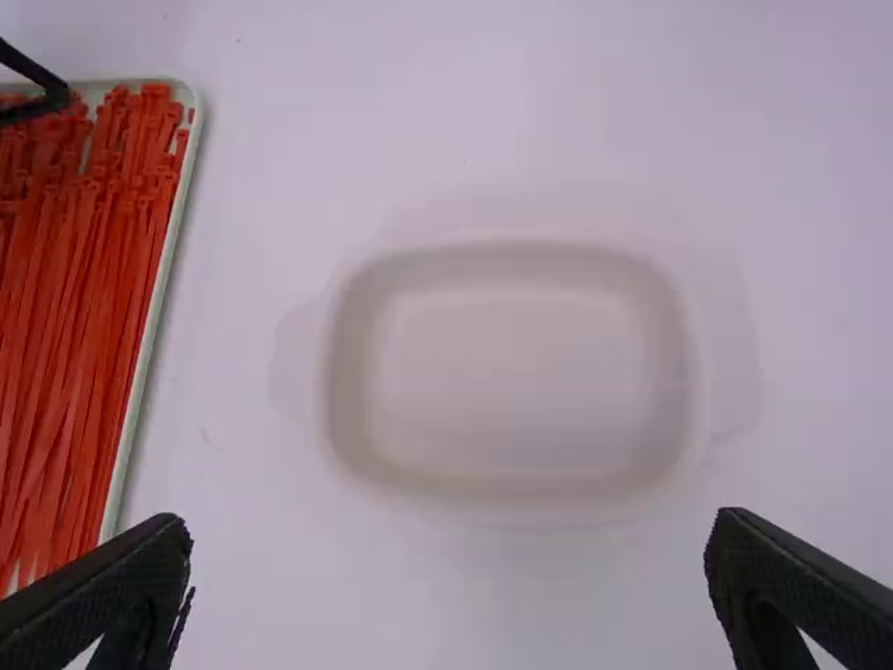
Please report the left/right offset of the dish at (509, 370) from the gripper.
3.3 centimetres to the right to line up with the dish at (509, 370).
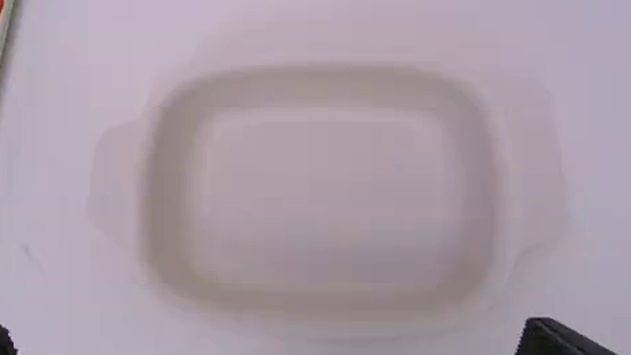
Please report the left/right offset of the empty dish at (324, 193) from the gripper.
3.3 centimetres to the right to line up with the empty dish at (324, 193).
